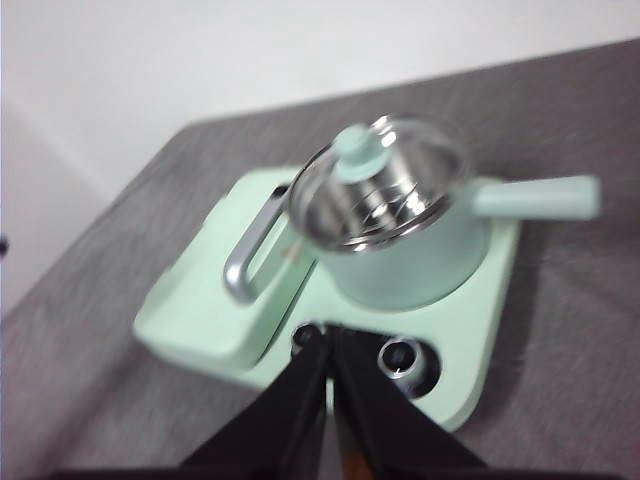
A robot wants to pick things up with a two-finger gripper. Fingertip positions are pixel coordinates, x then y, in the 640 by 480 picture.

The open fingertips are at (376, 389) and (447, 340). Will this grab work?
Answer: Yes

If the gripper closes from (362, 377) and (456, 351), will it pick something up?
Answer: Yes

